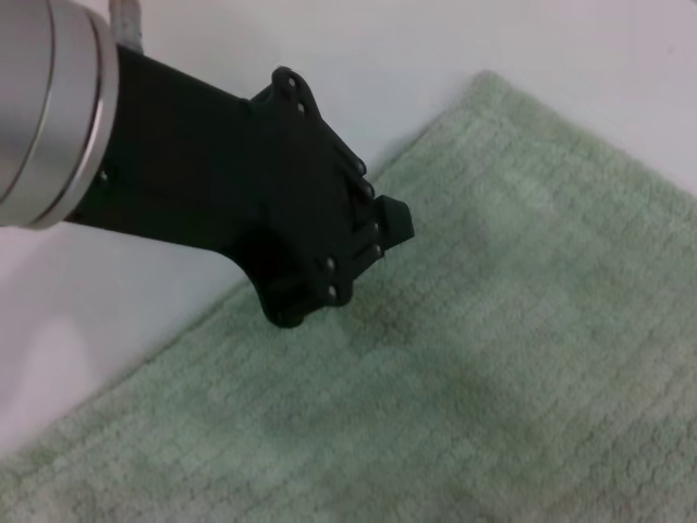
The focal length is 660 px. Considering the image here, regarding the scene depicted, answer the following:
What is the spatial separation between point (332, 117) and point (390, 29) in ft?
0.245

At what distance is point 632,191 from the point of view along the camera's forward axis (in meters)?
0.329

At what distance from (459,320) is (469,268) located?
0.090ft

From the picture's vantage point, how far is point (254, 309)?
0.996ft

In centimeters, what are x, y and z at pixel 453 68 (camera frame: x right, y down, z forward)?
(5.6, -11.2, 38.1)

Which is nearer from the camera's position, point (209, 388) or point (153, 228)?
point (153, 228)

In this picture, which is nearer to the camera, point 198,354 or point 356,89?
point 198,354

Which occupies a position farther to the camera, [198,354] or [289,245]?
[198,354]

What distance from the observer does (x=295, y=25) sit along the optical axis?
0.400 meters

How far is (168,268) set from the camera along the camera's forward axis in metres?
0.322

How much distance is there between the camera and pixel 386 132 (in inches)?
14.13

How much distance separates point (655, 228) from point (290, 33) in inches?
9.14

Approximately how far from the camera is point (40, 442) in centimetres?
27.8

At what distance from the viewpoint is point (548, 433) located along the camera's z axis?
0.279 m

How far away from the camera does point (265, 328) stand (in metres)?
0.300

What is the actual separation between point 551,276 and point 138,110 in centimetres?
21.2

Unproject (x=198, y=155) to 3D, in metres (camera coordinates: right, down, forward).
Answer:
(-0.042, -0.029, 0.177)

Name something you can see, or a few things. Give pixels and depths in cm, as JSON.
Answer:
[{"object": "cloth", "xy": [490, 360], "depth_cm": 29.3}]
